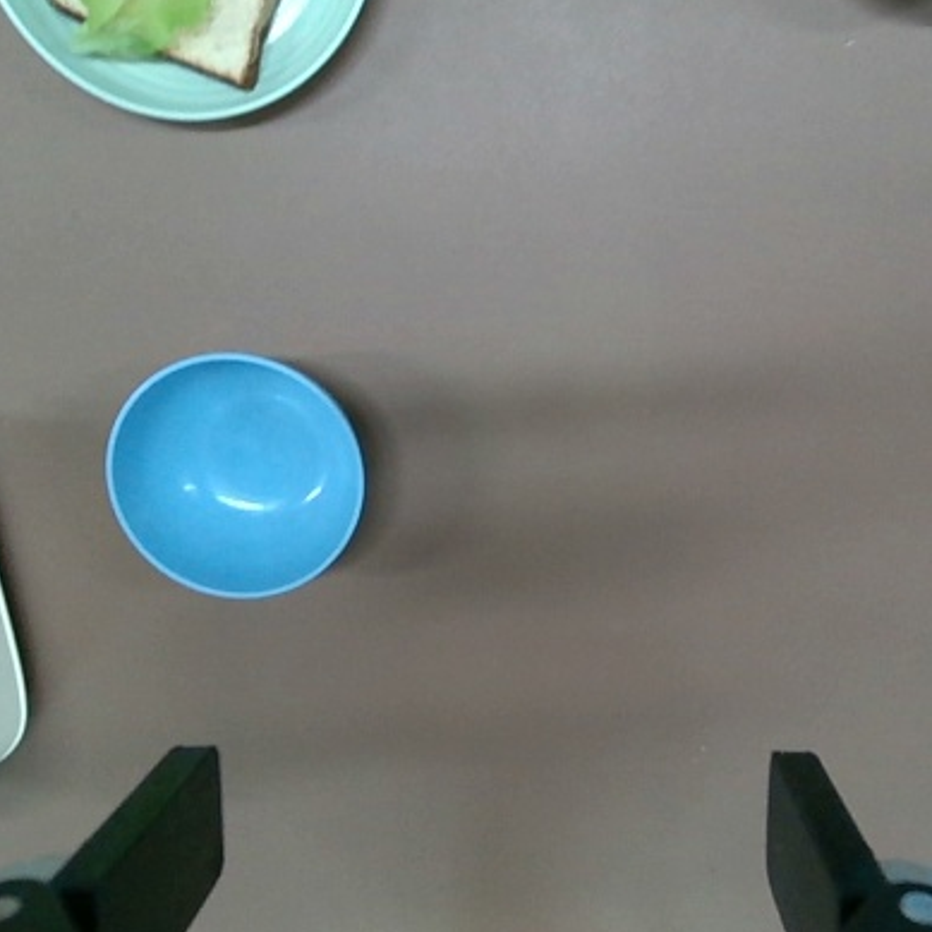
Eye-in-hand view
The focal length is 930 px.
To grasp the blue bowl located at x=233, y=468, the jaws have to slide left.
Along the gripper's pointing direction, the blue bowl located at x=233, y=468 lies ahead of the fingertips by 36.7 cm.
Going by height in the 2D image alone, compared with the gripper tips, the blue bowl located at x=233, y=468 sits higher.
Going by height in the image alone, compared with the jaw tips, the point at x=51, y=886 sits lower.
